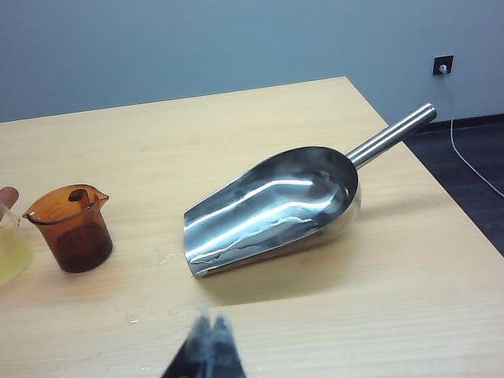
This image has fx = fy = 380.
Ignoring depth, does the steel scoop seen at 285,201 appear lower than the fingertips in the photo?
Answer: No.
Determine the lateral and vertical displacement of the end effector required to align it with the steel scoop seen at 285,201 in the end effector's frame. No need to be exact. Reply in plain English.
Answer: Move the gripper 4 centimetres right and 13 centimetres down.
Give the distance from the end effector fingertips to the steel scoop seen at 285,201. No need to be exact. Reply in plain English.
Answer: I'd put it at 27 centimetres.
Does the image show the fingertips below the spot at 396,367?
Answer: No.
